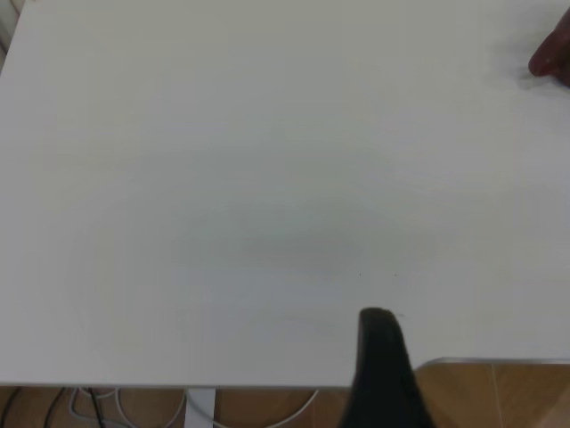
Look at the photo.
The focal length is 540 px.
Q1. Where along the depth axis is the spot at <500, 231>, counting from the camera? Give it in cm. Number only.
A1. 50.2

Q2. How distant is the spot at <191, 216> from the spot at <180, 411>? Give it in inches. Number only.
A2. 29.1

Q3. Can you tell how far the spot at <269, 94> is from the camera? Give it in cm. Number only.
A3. 57.5

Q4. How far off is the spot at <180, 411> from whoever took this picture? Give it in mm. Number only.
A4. 1122

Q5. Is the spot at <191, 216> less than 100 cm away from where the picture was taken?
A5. yes

